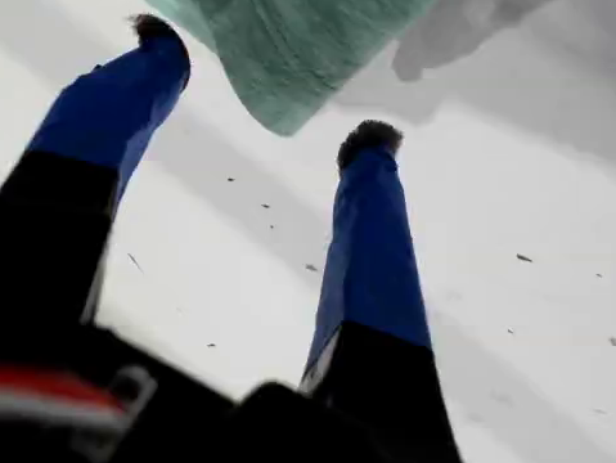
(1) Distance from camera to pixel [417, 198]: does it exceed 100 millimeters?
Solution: Yes.
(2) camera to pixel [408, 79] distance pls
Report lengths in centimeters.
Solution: 15.7 centimeters.
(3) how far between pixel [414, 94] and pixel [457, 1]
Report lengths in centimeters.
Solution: 2.7 centimeters.
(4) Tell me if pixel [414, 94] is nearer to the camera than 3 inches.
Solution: No.
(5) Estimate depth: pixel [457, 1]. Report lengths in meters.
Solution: 0.139 meters.
